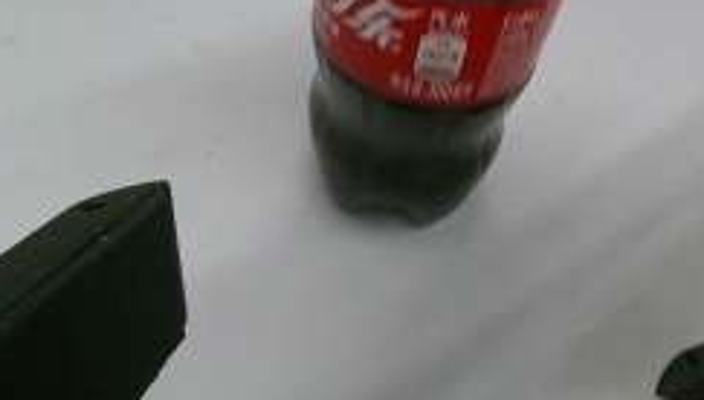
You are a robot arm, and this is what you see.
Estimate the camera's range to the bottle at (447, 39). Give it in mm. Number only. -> 136
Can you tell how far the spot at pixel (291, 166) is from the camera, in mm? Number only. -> 219
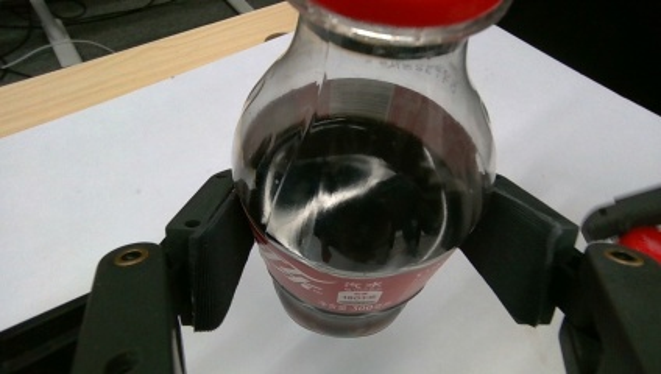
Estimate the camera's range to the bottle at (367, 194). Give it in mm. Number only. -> 66
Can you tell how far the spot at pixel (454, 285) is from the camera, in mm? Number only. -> 236
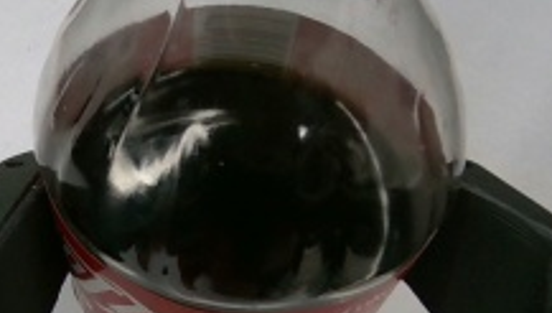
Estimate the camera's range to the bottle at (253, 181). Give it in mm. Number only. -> 69
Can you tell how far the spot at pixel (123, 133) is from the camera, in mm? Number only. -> 70
